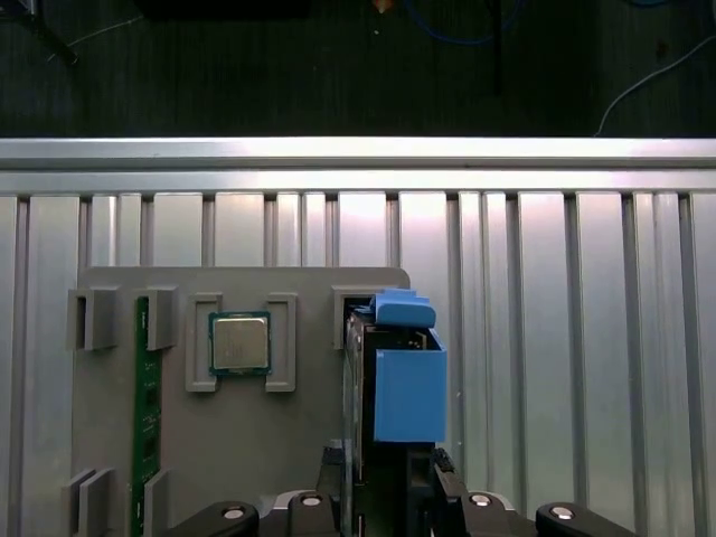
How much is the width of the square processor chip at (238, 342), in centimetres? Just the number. 3.6
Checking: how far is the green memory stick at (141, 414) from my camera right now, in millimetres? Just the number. 248
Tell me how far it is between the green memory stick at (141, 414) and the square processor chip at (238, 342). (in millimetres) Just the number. 66
